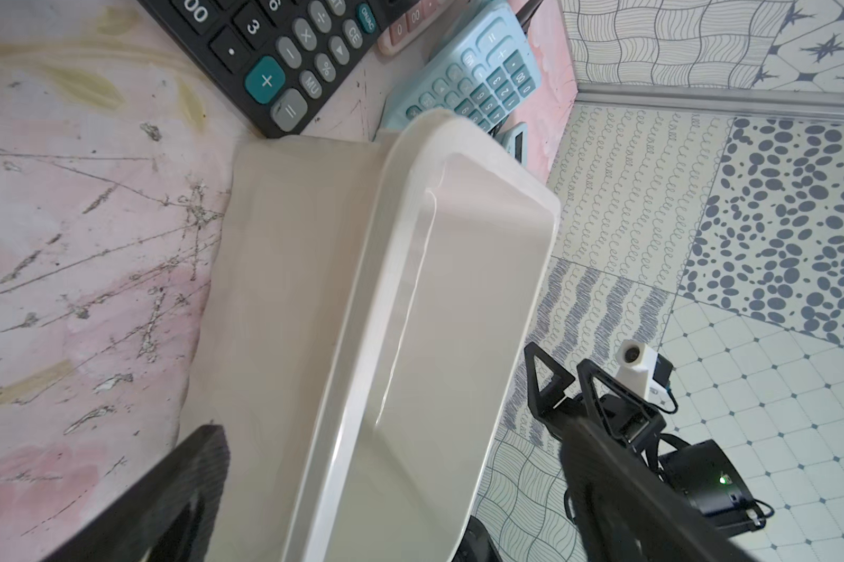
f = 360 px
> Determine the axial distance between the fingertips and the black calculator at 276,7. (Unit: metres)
0.160 metres.
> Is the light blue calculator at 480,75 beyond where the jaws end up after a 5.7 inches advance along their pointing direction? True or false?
True.
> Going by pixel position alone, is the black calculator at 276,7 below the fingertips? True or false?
False.
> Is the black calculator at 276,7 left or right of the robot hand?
Left.
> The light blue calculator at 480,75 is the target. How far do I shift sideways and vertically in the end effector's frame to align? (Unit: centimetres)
Right by 7.0 centimetres, up by 7.1 centimetres.
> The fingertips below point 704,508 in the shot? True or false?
False.
